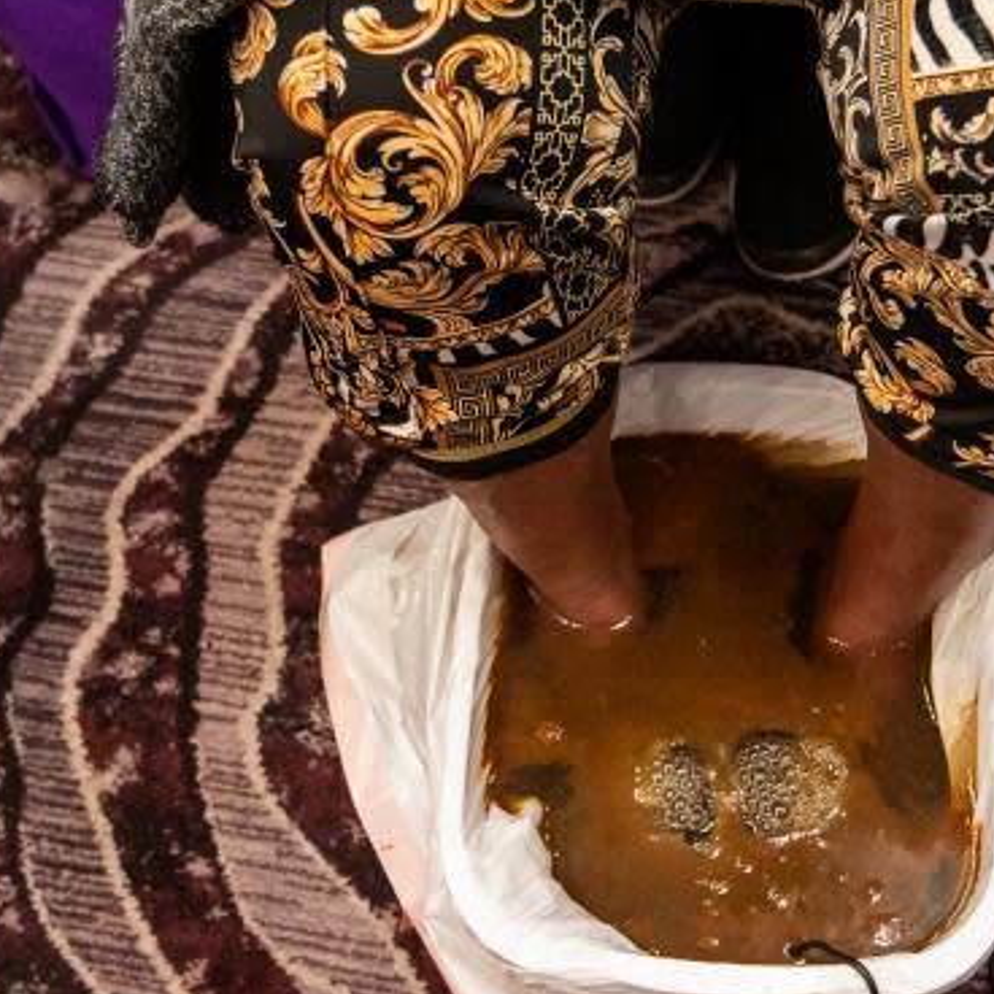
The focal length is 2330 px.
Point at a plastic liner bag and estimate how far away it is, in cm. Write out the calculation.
Position in the image: (501, 857)
Opposite edges: (322, 603), (938, 992)
Span in the image = √((938 - 322)² + (992 - 603)²) = 729 px
Real span ≈ 43.5 cm
Depth = focal length × real span / span in the image = 2330 × 43.5 / 729 = 139.0 cm
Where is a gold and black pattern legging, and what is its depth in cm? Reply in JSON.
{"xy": [935, 106], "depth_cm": 108.0}
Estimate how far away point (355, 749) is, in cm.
152.6
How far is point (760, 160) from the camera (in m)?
1.675
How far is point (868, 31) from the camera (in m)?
1.122
